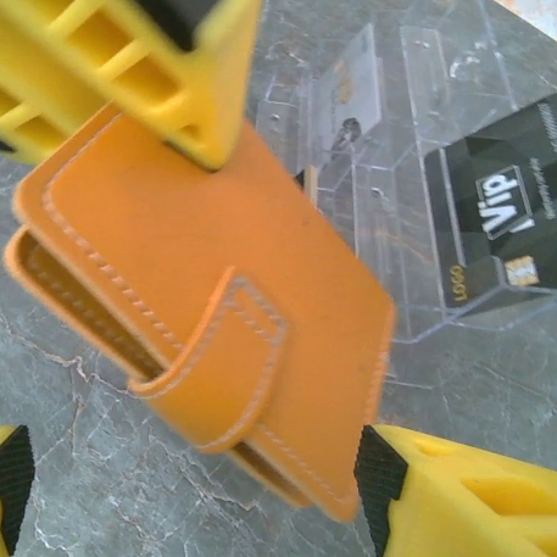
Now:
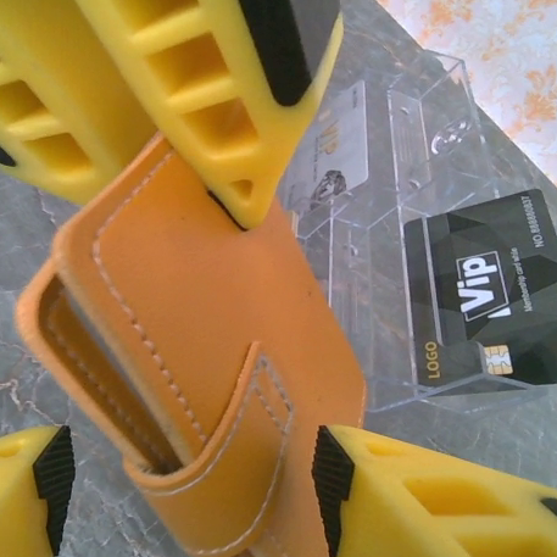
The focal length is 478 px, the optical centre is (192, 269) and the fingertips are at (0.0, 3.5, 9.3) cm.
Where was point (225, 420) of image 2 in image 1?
[198, 330]
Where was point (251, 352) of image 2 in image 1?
[225, 275]
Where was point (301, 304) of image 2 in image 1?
[294, 233]
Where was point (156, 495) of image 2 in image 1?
[149, 398]
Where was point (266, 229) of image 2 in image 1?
[241, 169]
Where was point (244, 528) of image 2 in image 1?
[233, 422]
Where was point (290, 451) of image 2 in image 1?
[284, 361]
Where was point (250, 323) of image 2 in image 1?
[224, 250]
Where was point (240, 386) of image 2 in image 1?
[213, 303]
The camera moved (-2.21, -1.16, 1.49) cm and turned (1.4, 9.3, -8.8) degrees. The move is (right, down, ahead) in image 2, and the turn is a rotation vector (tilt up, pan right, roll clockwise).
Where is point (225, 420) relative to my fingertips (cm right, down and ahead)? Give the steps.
In image 1: (198, 330)
Lens distortion: small
Corrected for the turn = (198, 330) rotated by (-1.4, -9.3, 8.8) degrees = (110, 337)
Parallax in x = 110 - 225 = -115 px
Pixels from centre = 110 - 192 = -82 px
Depth = (focal length × move right - pixels from centre × move ahead) / parallax = (478 × (-2.21) - (-82) × 1.49) / (-115) = (-1056.38 - (-122.18)) / (-115) = -934.2 / (-115) = 8.1 cm
Right of the camera = (x - centre x) × depth / focal length = (225 - 192) × 8.1 / 478 = 0.6 cm
Down from the camera = (y - centre y) × depth / focal length = (420 - 269) × 8.1 / 478 = 2.6 cm
Offset = (right, down, depth) - fingertips = (0.6, 2.6, 8.1) - (0.0, 3.5, 9.3) = (0.6, -0.9, -1.2) cm
Between the fingers? maybe
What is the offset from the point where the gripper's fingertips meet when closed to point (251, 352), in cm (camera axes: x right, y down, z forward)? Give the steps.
In image 1: (225, 275)
Lens distortion: small
Corrected for the turn = (225, 275) rotated by (-1.4, -9.3, 8.8) degrees = (145, 286)
Parallax in x = 145 - 251 = -106 px
Pixels from centre = 145 - 192 = -47 px
Depth = (focal length × move right - pixels from centre × move ahead) / parallax = (478 × (-2.21) - (-47) × 1.49) / (-106) = (-1056.38 - (-70.03)) / (-106) = -986.35 / (-106) = 9.3 cm
Right of the camera = (x - centre x) × depth / focal length = (251 - 192) × 9.3 / 478 = 1.1 cm
Down from the camera = (y - centre y) × depth / focal length = (352 - 269) × 9.3 / 478 = 1.6 cm
Offset = (right, down, depth) - fingertips = (1.1, 1.6, 9.3) - (0.0, 3.5, 9.3) = (1.1, -1.9, 0.0) cm
Between the fingers? maybe
